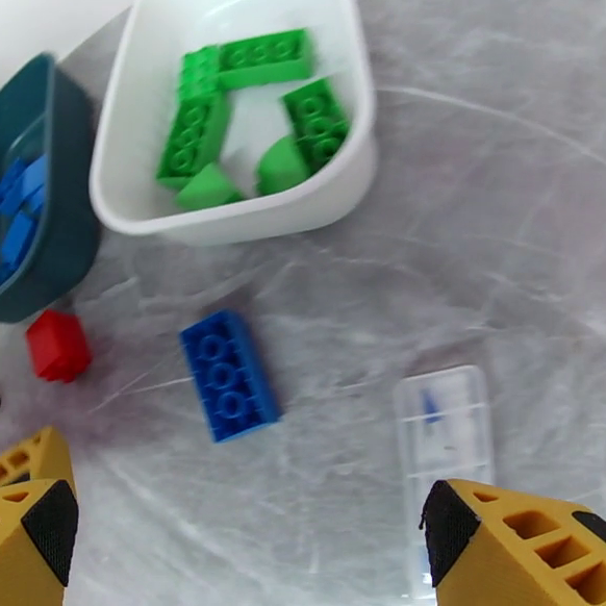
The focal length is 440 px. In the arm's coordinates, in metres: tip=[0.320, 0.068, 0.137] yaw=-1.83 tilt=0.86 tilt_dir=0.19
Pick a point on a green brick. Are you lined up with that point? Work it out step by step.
Green brick: at (280, 57)
Spot straight below the gripper: (370, 453)
Error right in the picture ≈ -0.027 m
Error up in the picture ≈ 0.234 m
Picture right, in the arm's axes = (cos(yaw), sin(yaw)) = (cos(-1.83), sin(-1.83)) = (-0.256, -0.967)
Picture up, in the arm's axes = (-sin(yaw), cos(yaw)) = (0.967, -0.256)
Move = error right * picture right + error up * picture up = -0.027 * (-0.256, -0.967) + 0.234 * (0.967, -0.256) = (0.233, -0.034) m
New position = tip + move = (0.320, 0.068) + (0.233, -0.034) = (0.553, 0.034) m
Length of the move = sqrt(0.233^2 + (-0.034)^2) = 0.235 m
Lined up (within 0.02 m)? 0.235 >= 0.02, so no
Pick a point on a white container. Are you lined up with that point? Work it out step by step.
White container: at (187, 10)
Spot straight below the gripper: (370, 453)
Error right in the picture ≈ -0.102 m
Error up in the picture ≈ 0.330 m
Picture right, in the arm's axes = (cos(yaw), sin(yaw)) = (cos(-1.83), sin(-1.83)) = (-0.256, -0.967)
Picture up, in the arm's axes = (-sin(yaw), cos(yaw)) = (0.967, -0.256)
Move = error right * picture right + error up * picture up = -0.102 * (-0.256, -0.967) + 0.330 * (0.967, -0.256) = (0.345, 0.014) m
New position = tip + move = (0.320, 0.068) + (0.345, 0.014) = (0.665, 0.082) m
Length of the move = sqrt(0.345^2 + 0.014^2) = 0.345 m
Lined up (within 0.02 m)? 0.345 >= 0.02, so no
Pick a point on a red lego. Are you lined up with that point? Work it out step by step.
Red lego: at (57, 343)
Spot straight below the gripper: (370, 453)
Error right in the picture ≈ -0.193 m
Error up in the picture ≈ 0.066 m
Picture right, in the arm's axes = (cos(yaw), sin(yaw)) = (cos(-1.83), sin(-1.83)) = (-0.256, -0.967)
Picture up, in the arm's axes = (-sin(yaw), cos(yaw)) = (0.967, -0.256)
Move = error right * picture right + error up * picture up = -0.193 * (-0.256, -0.967) + 0.066 * (0.967, -0.256) = (0.113, 0.170) m
New position = tip + move = (0.320, 0.068) + (0.113, 0.170) = (0.433, 0.238) m
Length of the move = sqrt(0.113^2 + 0.170^2) = 0.204 m
Lined up (within 0.02 m)? 0.204 >= 0.02, so no
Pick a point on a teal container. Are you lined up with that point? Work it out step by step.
Teal container: at (59, 123)
Spot straight below the gripper: (370, 453)
Error right in the picture ≈ -0.198 m
Error up in the picture ≈ 0.230 m
Picture right, in the arm's axes = (cos(yaw), sin(yaw)) = (cos(-1.83), sin(-1.83)) = (-0.256, -0.967)
Picture up, in the arm's axes = (-sin(yaw), cos(yaw)) = (0.967, -0.256)
Move = error right * picture right + error up * picture up = -0.198 * (-0.256, -0.967) + 0.230 * (0.967, -0.256) = (0.273, 0.133) m
New position = tip + move = (0.320, 0.068) + (0.273, 0.133) = (0.593, 0.201) m
Length of the move = sqrt(0.273^2 + 0.133^2) = 0.304 m
Lined up (within 0.02 m)? 0.304 >= 0.02, so no
